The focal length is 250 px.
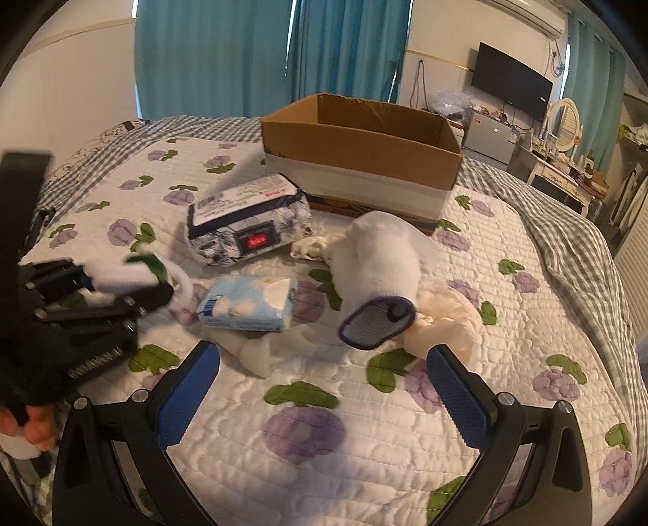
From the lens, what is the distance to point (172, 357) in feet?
0.540

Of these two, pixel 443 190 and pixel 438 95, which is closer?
pixel 443 190

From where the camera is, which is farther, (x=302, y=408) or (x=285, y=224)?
(x=285, y=224)

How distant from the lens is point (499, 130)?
3.910ft

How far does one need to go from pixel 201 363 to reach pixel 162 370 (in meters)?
0.111

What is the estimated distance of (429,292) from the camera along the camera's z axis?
0.579ft

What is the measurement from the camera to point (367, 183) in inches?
9.88

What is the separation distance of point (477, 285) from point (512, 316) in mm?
55

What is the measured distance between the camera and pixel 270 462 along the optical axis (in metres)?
0.110

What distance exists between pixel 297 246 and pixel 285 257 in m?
0.018

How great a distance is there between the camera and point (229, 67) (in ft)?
3.209

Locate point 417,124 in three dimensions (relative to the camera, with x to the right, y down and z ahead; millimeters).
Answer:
(150, -233, 327)

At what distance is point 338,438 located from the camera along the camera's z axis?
12.5 centimetres

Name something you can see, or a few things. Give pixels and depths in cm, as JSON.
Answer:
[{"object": "blue-rimmed sole", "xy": [372, 325], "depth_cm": 14.7}, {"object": "light blue tissue pack", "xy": [249, 304], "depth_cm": 17.2}, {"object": "white cloth", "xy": [263, 350], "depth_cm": 16.3}, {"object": "large blue-patterned tissue pack", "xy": [247, 221], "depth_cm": 20.6}, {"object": "open cardboard box", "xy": [361, 150], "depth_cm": 22.5}, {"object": "cream cloth", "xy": [446, 324], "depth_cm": 14.5}]

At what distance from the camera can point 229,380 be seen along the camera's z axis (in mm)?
161

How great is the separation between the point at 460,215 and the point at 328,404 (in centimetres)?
30.7

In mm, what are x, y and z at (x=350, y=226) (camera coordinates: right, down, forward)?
(21, -35, 190)

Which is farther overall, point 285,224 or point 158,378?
point 285,224
